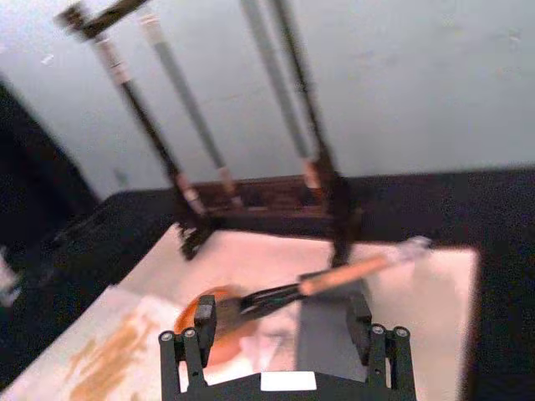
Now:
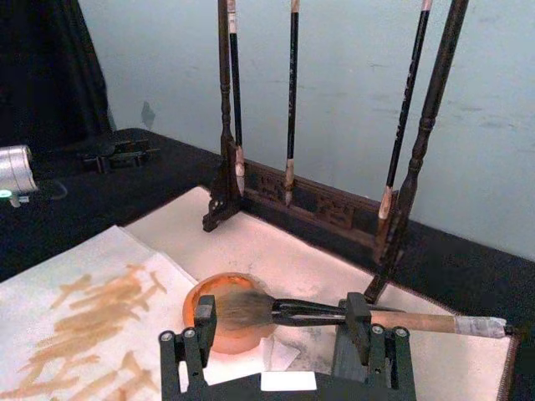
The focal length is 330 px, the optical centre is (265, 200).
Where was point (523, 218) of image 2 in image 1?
[461, 133]
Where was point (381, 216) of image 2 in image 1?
[314, 186]
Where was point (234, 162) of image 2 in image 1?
[182, 190]
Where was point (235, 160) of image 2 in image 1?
[182, 188]
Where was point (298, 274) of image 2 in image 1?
[273, 267]
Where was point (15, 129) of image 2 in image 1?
[13, 236]
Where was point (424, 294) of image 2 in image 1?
[390, 241]
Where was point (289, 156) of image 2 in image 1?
[218, 166]
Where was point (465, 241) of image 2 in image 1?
[422, 176]
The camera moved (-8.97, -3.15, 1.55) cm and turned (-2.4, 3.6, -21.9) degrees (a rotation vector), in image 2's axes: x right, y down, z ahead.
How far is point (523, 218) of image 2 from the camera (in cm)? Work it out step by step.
In image 1: (461, 133)
Lens distortion: small
Without the rotation = (461, 133) rotated by (2.4, -3.6, 21.9) degrees = (448, 193)
Disparity in x = 448 - 523 = -75 px
Pixels from centre = 448 - 265 = 183 px
Depth = (focal length * move right - pixels from centre * move ahead) / disparity = (330 * (-8.97) - 183 * 1.55) / (-75) = (-2960.1 - 283.65) / (-75) = -3243.75 / (-75) = 43.2 cm
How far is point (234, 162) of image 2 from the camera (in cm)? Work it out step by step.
In image 1: (182, 190)
Lens distortion: small
Without the rotation = (182, 190) rotated by (2.4, -3.6, 21.9) degrees = (172, 141)
Disparity in x = 172 - 234 = -62 px
Pixels from centre = 172 - 265 = -93 px
Depth = (focal length * move right - pixels from centre * move ahead) / disparity = (330 * (-8.97) - (-93) * 1.55) / (-62) = (-2960.1 - (-144.15)) / (-62) = -2815.95 / (-62) = 45.4 cm
